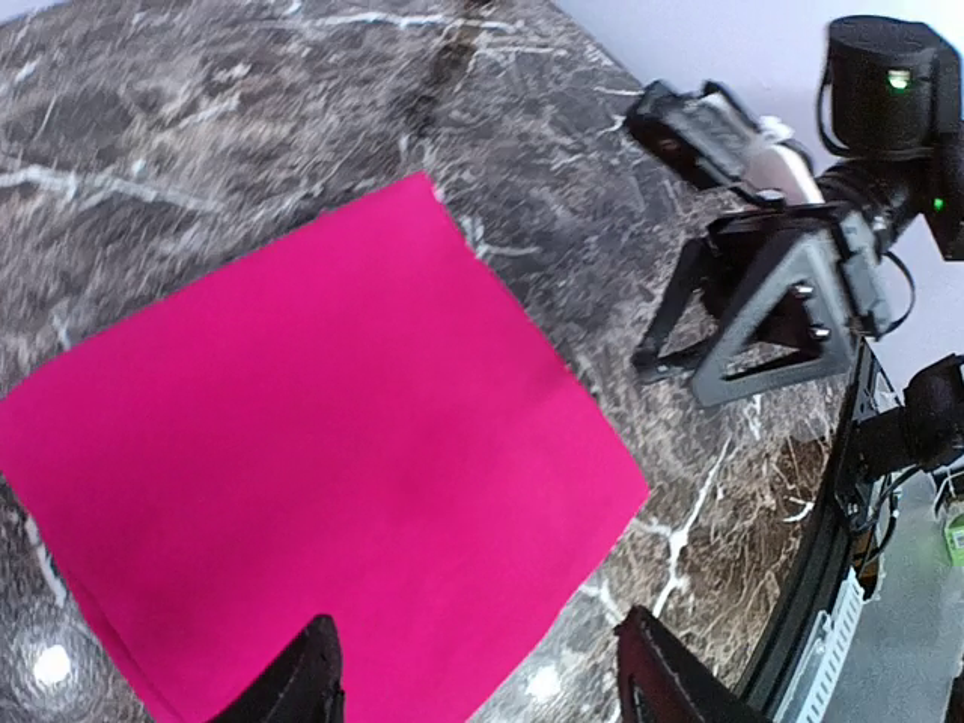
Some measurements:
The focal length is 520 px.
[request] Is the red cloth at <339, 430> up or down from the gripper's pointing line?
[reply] down
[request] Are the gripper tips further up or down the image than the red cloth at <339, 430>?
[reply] down
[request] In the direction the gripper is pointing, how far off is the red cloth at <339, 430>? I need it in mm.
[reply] 121mm
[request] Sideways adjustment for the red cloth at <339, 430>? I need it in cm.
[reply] left: 5.8cm
